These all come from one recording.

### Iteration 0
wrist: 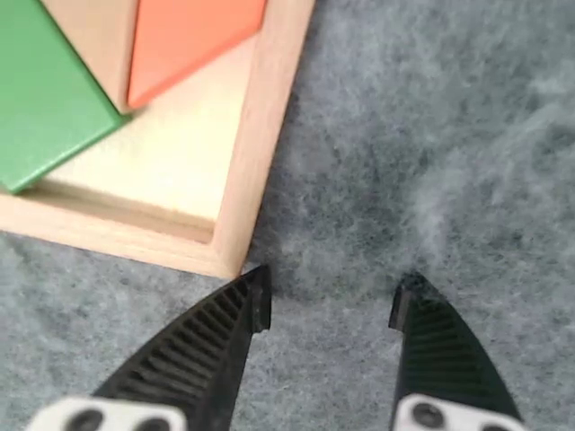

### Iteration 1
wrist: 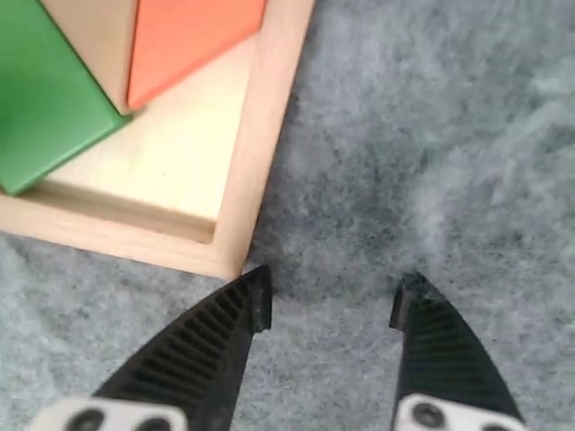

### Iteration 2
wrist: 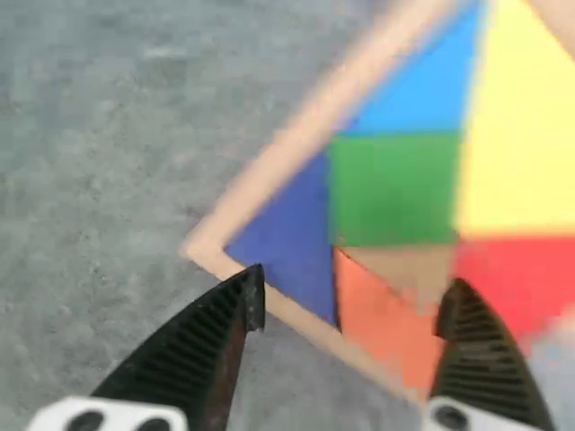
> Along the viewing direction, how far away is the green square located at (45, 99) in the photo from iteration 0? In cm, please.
The distance between the lens and the green square located at (45, 99) in the photo from iteration 0 is 9.1 centimeters.
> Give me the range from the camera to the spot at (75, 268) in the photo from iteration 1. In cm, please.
The camera sees the spot at (75, 268) in the photo from iteration 1 at a depth of 11.8 centimeters.
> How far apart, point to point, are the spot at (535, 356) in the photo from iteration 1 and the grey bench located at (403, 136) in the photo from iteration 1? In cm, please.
The distance of the spot at (535, 356) in the photo from iteration 1 from the grey bench located at (403, 136) in the photo from iteration 1 is about 8.3 centimeters.
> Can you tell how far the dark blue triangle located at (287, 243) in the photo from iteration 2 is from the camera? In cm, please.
In camera coordinates, the dark blue triangle located at (287, 243) in the photo from iteration 2 has a depth of 13.4 centimeters.
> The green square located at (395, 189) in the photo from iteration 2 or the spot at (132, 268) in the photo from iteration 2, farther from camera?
Between the green square located at (395, 189) in the photo from iteration 2 and the spot at (132, 268) in the photo from iteration 2, the more distant from the lens is the spot at (132, 268) in the photo from iteration 2.
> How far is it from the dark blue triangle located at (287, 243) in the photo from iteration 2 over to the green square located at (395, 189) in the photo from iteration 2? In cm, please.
The real-world distance between the dark blue triangle located at (287, 243) in the photo from iteration 2 and the green square located at (395, 189) in the photo from iteration 2 is approximately 3.9 centimeters.
